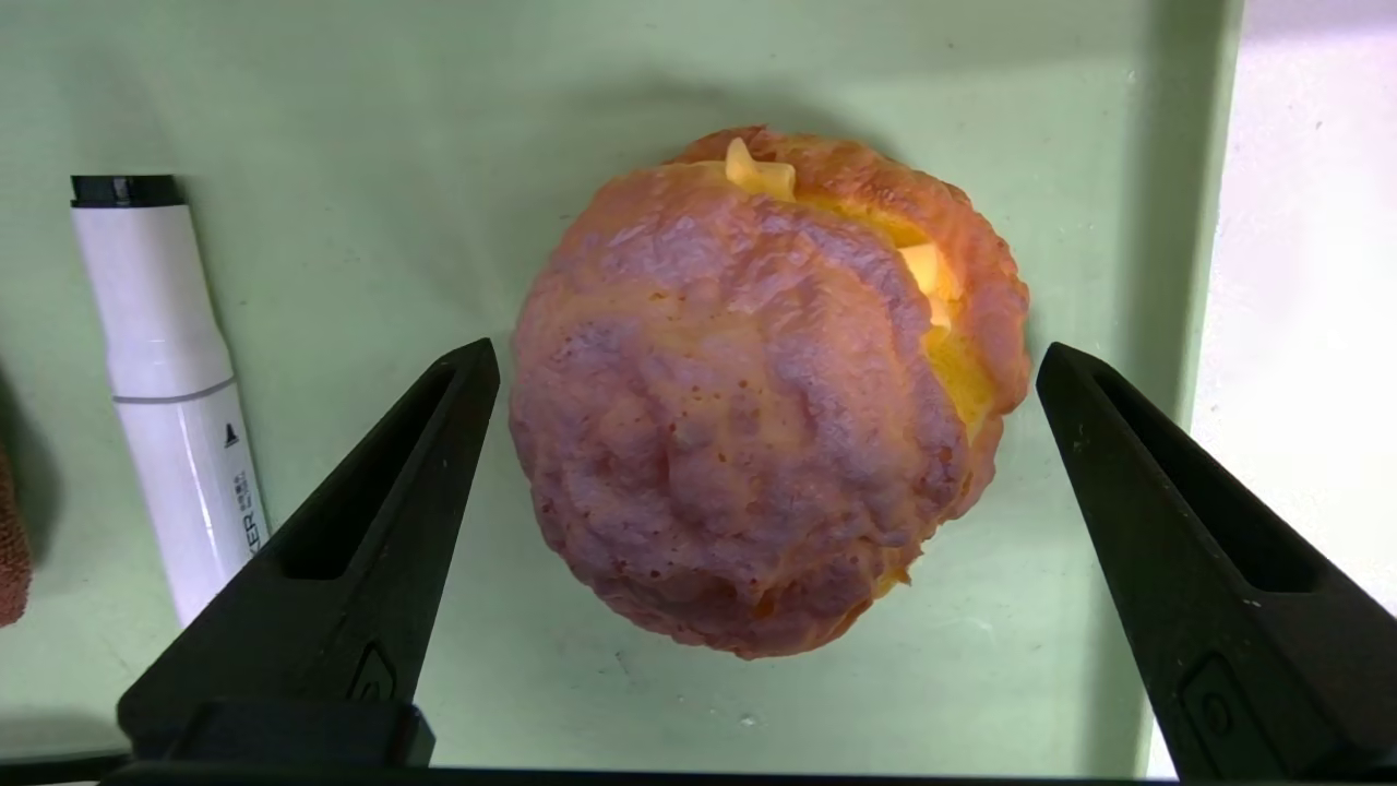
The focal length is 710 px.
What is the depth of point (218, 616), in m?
0.07
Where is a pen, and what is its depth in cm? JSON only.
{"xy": [176, 381], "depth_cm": 12.1}
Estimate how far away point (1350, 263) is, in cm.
12.5
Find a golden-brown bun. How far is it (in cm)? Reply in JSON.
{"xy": [753, 415], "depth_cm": 7.3}
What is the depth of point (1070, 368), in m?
0.11
